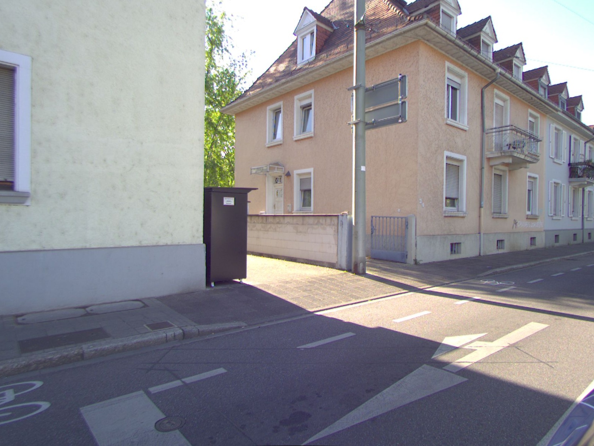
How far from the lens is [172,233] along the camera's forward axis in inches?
269

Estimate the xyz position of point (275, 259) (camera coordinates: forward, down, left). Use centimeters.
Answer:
(1173, 111, 68)

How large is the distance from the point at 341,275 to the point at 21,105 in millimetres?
6953

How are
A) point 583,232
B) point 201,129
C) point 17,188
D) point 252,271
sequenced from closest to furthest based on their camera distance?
point 17,188 → point 201,129 → point 252,271 → point 583,232

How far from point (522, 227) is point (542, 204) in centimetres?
324

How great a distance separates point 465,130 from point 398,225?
4.81 m

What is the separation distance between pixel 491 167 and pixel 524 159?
2215 mm

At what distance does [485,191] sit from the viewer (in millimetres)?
15045

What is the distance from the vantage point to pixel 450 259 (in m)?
12.9

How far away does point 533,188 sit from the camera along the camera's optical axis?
64.9 ft

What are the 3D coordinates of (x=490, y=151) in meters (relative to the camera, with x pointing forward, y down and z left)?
(15.40, -2.88, -8.07)

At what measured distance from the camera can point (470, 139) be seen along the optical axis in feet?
47.0

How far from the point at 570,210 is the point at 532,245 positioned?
276 inches

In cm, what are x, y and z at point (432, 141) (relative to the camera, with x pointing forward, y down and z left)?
(1260, -270, -463)

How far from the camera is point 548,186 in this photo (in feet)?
67.4

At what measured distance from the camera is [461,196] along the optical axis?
14385 millimetres

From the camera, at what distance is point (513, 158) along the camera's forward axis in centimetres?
1523

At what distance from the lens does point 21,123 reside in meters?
5.32

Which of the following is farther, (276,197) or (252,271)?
(276,197)

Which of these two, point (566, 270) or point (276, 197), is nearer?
point (566, 270)

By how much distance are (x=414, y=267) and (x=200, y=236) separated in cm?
668

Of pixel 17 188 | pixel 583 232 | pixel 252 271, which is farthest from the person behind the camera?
pixel 583 232

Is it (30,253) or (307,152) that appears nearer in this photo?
(30,253)
